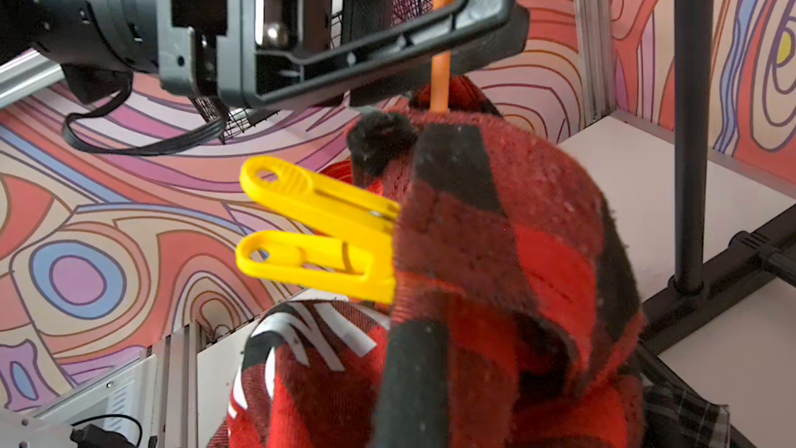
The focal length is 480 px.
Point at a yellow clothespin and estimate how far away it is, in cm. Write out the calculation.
Location: (342, 211)
Opposite edges: (306, 286), (329, 177)
Apparent span = √((329 − 306)² + (286 − 177)²) = 111 px
Physical span ≈ 2.6 cm
Depth = focal length × physical span / apparent span = 480 × 2.6 / 111 = 11.2 cm
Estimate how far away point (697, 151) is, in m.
0.357
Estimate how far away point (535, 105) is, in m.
0.764
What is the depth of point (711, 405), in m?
0.258
